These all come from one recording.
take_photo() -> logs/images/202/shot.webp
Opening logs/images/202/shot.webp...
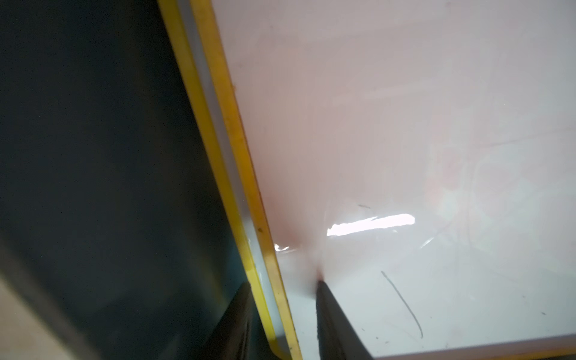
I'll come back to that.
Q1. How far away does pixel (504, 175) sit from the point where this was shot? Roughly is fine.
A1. around 73 mm

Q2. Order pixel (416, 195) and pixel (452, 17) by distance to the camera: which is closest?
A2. pixel (452, 17)

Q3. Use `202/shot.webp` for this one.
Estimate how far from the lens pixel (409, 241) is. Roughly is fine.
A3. around 87 mm

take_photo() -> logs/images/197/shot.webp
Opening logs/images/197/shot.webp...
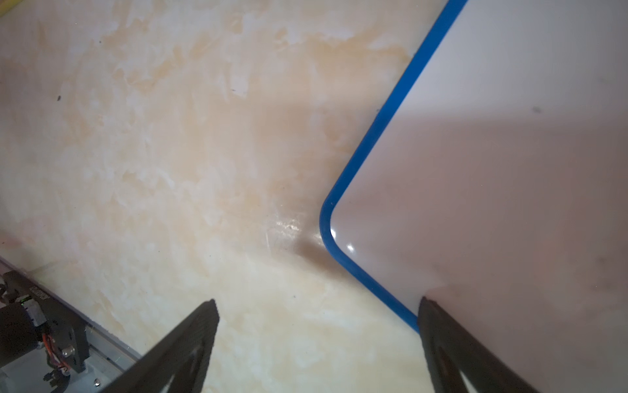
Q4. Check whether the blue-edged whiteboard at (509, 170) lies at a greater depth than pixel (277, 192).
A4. no

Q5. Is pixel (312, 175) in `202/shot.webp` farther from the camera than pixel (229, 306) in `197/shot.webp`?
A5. no

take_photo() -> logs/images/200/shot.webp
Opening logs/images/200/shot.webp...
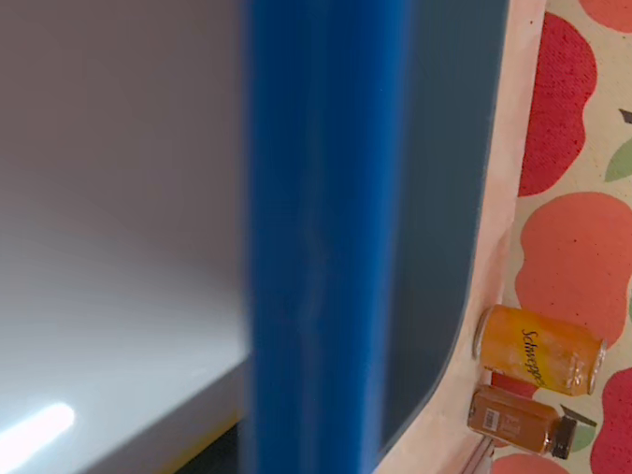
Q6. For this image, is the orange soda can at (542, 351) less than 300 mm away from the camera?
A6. no

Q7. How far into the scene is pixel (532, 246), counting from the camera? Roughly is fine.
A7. around 731 mm

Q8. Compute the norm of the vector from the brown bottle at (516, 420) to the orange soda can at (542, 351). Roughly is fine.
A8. around 101 mm

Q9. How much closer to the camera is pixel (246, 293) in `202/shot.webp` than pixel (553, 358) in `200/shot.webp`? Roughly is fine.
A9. 500 mm

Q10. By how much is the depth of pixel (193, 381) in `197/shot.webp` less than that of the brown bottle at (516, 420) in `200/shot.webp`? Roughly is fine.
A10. 570 mm

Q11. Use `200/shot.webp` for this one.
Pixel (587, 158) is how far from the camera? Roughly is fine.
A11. around 675 mm

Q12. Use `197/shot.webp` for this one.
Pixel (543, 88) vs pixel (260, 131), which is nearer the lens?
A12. pixel (543, 88)

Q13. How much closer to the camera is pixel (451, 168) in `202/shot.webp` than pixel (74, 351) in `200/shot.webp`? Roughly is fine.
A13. 105 mm

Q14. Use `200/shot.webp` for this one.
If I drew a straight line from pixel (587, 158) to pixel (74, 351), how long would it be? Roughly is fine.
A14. around 621 mm

